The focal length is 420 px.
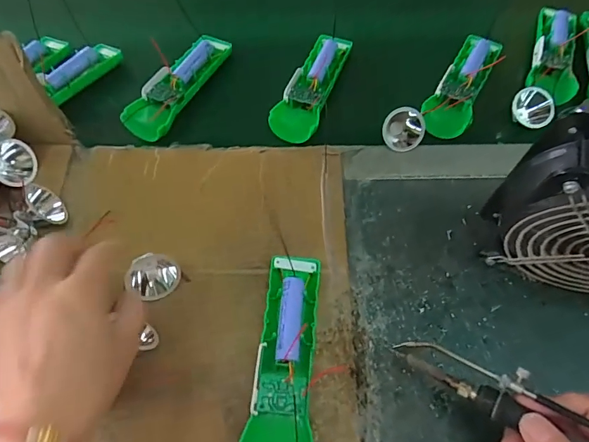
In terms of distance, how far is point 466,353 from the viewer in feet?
1.125

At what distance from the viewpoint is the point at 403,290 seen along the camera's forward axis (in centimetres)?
36.6

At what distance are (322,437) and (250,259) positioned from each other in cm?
15.3

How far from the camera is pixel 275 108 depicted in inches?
16.83

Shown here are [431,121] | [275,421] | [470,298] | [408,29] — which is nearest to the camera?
[275,421]

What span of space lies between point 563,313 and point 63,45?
0.580 m

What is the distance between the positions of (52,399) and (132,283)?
0.128 meters

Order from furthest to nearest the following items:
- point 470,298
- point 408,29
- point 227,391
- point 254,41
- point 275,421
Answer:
point 408,29 → point 254,41 → point 470,298 → point 227,391 → point 275,421

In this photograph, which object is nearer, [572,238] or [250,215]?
[572,238]

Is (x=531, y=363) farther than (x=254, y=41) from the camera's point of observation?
No

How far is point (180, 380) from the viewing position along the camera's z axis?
0.327 m

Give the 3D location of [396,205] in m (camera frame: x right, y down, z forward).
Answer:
(0.098, -0.015, 0.397)

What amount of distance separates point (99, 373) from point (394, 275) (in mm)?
247

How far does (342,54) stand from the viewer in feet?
1.522

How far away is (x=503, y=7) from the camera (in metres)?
0.524

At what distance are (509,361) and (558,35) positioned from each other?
336mm

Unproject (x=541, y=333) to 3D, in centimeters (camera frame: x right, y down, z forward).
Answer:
(20.8, 9.5, 34.9)

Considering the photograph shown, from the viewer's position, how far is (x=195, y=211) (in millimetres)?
392

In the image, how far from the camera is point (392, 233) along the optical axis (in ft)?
1.271

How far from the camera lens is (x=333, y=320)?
348 millimetres

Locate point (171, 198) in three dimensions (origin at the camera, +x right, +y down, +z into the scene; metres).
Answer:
(-0.118, -0.021, 0.397)

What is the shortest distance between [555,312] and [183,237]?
331 millimetres
